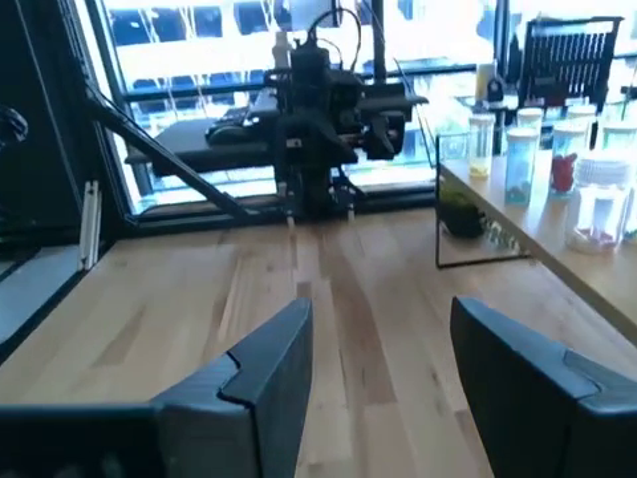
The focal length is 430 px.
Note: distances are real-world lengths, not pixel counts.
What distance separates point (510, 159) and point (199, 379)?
36.4cm

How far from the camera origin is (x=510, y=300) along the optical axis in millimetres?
485

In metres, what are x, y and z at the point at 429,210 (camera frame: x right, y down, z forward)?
(0.200, -0.051, 0.763)

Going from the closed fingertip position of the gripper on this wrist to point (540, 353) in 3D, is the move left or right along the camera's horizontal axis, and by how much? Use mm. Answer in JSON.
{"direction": "right", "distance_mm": 20}

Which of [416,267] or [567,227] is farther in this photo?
[416,267]

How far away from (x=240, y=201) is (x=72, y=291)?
1.059ft

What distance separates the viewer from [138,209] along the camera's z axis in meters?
0.797

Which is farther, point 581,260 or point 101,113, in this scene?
point 101,113

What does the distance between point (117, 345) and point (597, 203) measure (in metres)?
0.478

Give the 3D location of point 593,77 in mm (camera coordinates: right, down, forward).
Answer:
(1623, -953, 2410)

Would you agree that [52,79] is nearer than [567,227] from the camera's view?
No

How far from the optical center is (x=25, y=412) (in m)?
0.036

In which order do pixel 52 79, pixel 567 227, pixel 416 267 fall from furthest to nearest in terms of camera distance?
pixel 52 79 → pixel 416 267 → pixel 567 227

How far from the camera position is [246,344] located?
3.07 inches

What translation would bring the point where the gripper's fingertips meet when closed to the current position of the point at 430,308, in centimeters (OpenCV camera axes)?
(11.2, 6.2, 38.1)

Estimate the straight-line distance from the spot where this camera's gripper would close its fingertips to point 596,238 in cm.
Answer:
23.5

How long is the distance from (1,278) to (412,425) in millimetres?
641

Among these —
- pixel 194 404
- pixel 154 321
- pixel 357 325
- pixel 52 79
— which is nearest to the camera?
pixel 194 404

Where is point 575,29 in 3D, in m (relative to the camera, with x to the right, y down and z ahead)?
(1.490, -1.216, 2.380)

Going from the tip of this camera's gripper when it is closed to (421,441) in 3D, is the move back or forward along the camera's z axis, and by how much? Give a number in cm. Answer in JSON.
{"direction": "forward", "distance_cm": 22.0}

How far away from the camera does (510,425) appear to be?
0.074 meters

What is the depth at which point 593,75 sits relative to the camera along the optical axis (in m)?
2.409

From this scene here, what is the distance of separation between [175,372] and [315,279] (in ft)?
0.699

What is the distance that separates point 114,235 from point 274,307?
393mm

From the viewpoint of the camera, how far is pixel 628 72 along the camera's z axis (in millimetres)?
2789

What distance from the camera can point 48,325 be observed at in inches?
21.13

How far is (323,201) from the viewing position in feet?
2.499
